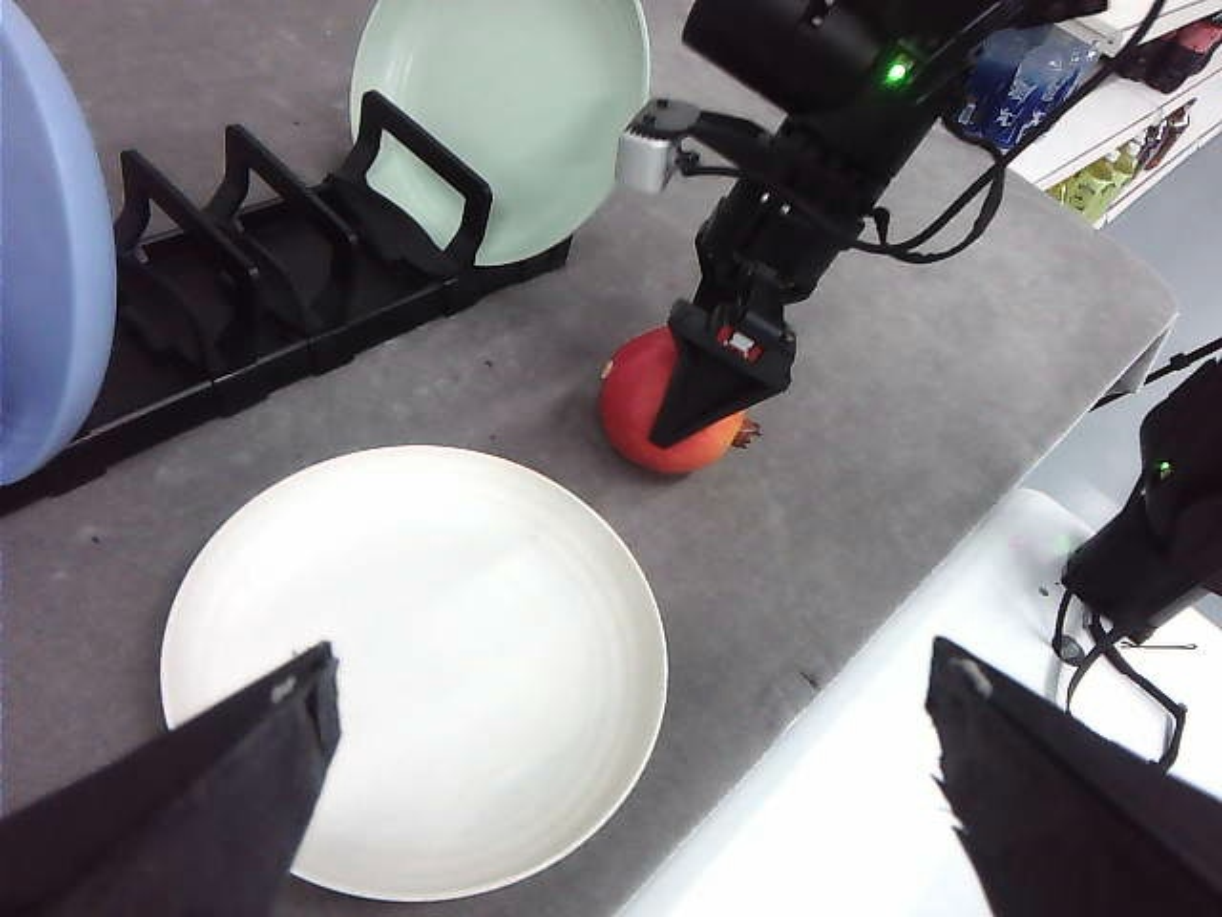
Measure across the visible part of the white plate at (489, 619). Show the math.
Real span ≈ 20.1 cm
Edge pixels: (273, 488), (575, 845)
Apparent span = √((575 − 273)² + (845 − 488)²) = 468 px
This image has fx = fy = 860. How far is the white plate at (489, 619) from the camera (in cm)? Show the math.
Distance from the camera = focal length × real span ÷ apparent span = 860 × 20.1 ÷ 468 = 36.9 cm
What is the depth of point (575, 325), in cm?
55.2
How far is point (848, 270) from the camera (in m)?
0.68
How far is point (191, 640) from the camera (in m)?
0.35
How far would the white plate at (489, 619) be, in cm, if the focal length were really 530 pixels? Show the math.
Distance from the camera = focal length × real span ÷ apparent span = 530 × 20.1 ÷ 468 = 22.8 cm
